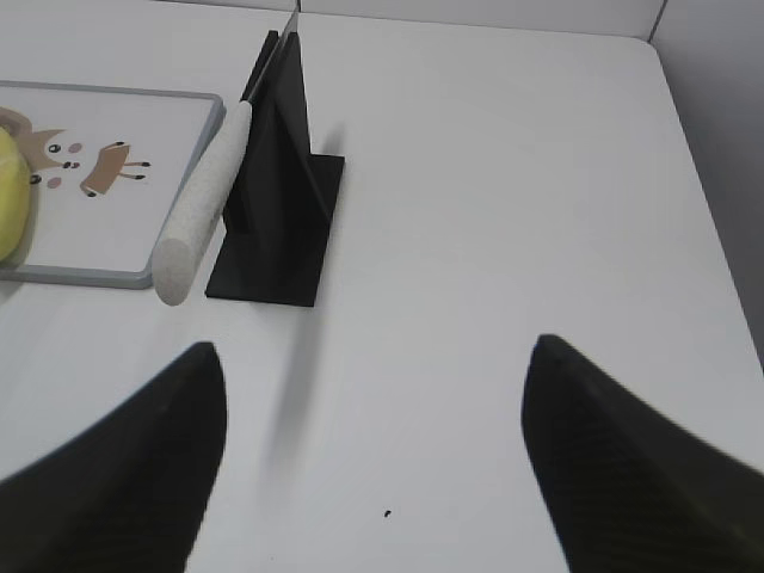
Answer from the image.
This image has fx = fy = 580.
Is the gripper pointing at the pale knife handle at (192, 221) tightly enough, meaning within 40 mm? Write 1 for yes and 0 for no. 0
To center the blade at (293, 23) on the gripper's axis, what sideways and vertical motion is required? 53 mm to the left and 56 mm up
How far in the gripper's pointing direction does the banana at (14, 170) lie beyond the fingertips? 344 mm
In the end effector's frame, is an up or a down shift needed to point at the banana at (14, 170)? down
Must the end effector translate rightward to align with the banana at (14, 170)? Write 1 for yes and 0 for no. 0
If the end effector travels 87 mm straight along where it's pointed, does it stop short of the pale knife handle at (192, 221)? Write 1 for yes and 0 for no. 1
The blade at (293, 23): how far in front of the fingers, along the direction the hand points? 351 mm
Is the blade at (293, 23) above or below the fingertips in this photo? above
